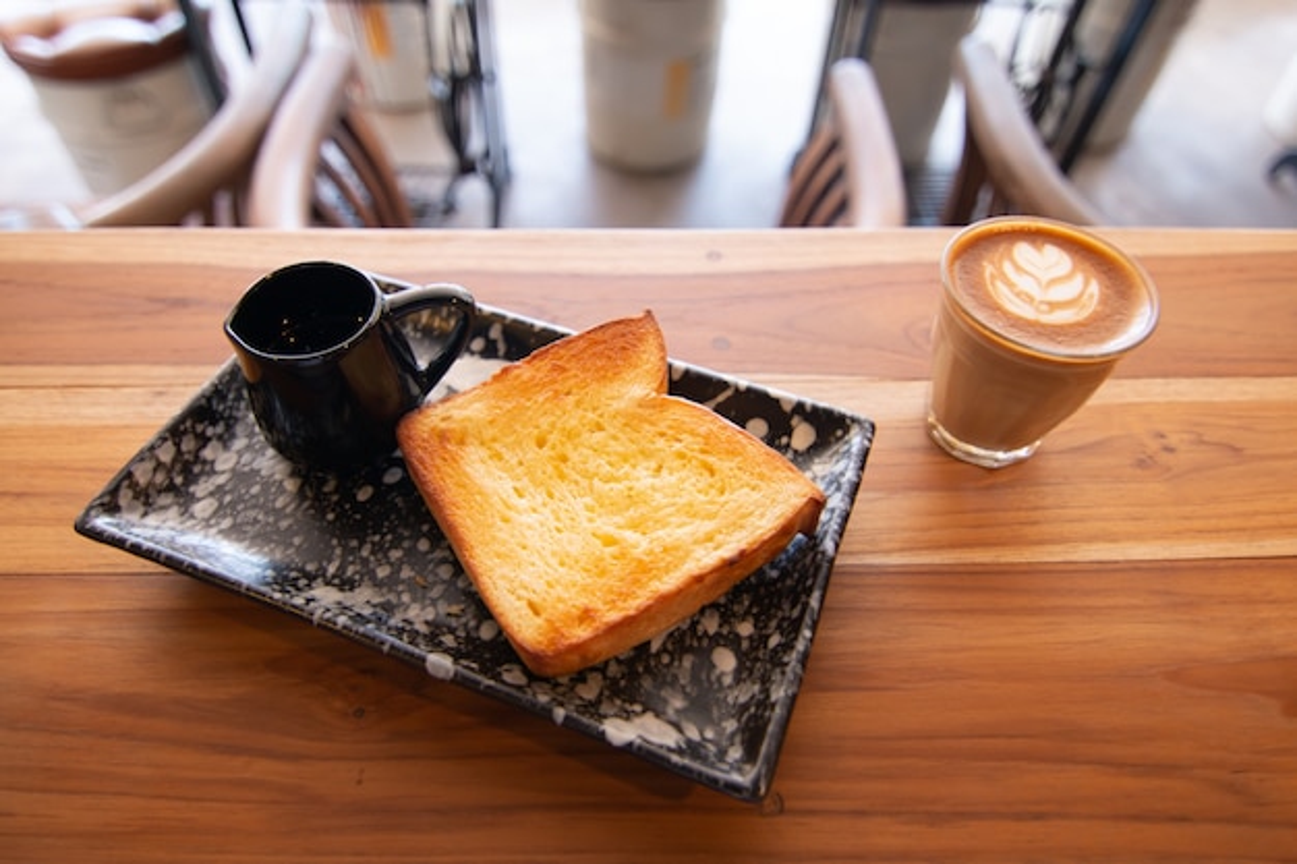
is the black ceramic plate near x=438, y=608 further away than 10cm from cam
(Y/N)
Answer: Y.
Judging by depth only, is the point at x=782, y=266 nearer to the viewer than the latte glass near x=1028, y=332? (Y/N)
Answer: N.
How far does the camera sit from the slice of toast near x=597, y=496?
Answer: ~30.2cm.
